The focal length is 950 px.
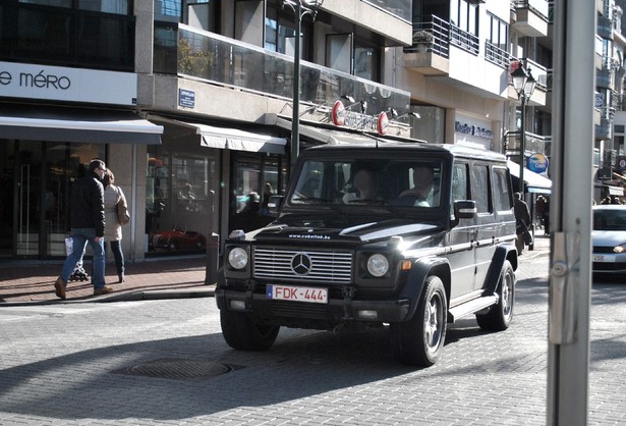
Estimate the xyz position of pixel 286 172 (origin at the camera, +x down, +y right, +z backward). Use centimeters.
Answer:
(-109, -72, -2586)

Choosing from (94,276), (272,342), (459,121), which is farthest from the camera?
(459,121)

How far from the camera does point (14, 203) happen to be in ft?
61.4

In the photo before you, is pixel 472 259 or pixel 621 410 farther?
pixel 472 259

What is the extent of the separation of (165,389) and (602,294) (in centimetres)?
1071

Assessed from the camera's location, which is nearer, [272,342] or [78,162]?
[272,342]

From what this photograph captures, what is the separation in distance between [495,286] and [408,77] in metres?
22.8

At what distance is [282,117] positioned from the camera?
23.4 m

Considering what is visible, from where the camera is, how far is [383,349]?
9635 millimetres

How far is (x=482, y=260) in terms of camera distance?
10524 millimetres

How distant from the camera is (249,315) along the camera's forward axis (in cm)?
867

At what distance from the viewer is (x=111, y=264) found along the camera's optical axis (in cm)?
1925

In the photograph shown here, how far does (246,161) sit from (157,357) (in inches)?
609

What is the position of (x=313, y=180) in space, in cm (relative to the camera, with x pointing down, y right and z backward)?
(-33, 0, -988)

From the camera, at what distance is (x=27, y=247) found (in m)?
18.9

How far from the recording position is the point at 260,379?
26.0 ft

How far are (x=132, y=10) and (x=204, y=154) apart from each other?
4523 mm

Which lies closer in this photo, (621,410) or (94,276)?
(621,410)

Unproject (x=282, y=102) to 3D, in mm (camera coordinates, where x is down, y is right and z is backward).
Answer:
(-2773, -767, -23948)

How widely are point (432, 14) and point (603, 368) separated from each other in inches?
994

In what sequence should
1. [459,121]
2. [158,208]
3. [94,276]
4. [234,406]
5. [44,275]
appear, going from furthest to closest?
[459,121] → [158,208] → [44,275] → [94,276] → [234,406]

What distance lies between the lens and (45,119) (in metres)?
17.2

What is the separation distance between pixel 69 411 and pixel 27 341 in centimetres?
329
